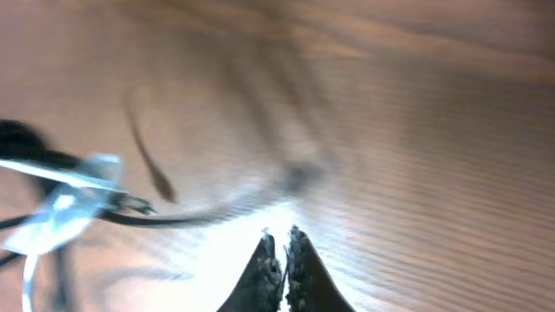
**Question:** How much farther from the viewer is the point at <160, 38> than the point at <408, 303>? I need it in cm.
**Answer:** approximately 4.6 centimeters

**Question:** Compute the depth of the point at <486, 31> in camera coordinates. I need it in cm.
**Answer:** approximately 18.3 centimeters

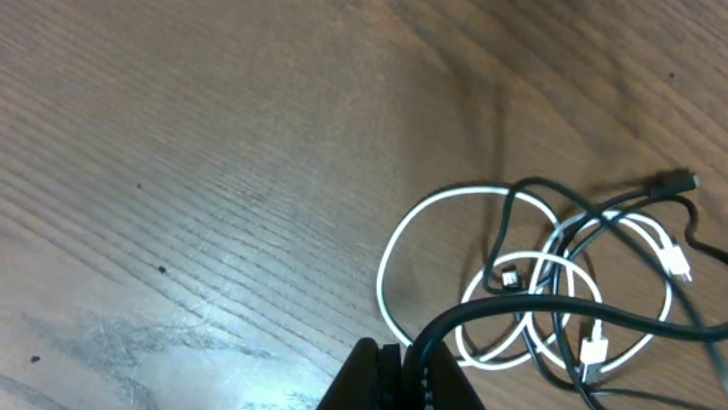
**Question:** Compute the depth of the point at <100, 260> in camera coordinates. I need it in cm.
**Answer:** approximately 25.0 centimeters

